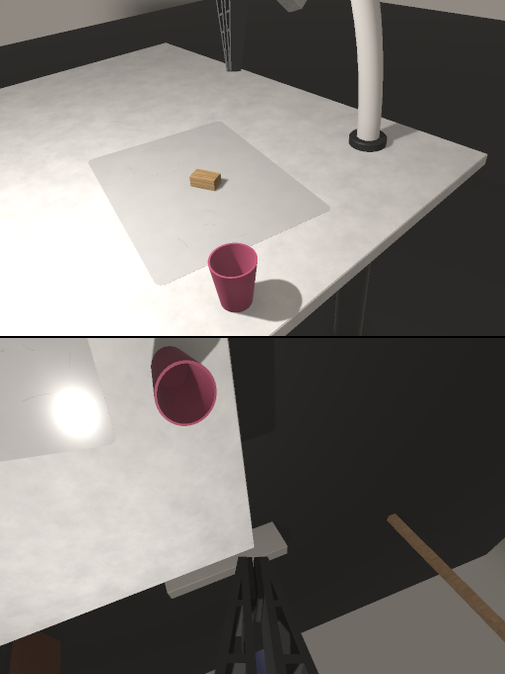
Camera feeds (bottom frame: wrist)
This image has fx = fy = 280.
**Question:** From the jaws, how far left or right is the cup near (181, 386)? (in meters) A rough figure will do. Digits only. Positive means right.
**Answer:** -0.08

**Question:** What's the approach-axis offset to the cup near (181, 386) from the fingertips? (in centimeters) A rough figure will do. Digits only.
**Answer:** 34

